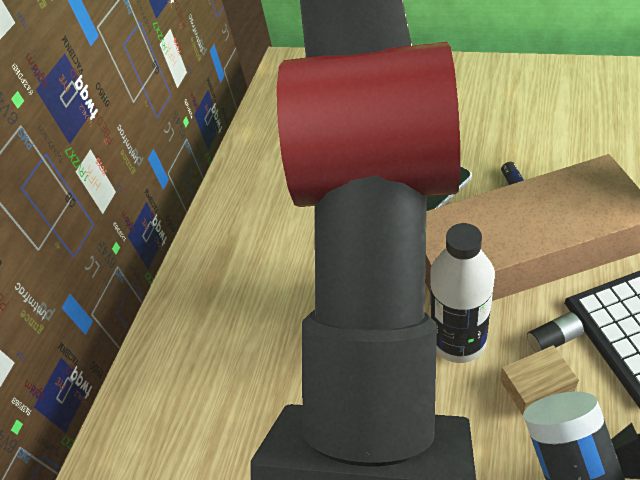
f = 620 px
Prompt: How far does the spot at <547, 135> lie from the point of view of this shot?
Response: approximately 83.5 cm

Prompt: Where along the depth axis is the block at <538, 377>, counting from the camera?
Response: approximately 59.9 cm

Prompt: The battery at <555, 332> is how far from the camera?
Response: approximately 62.9 cm

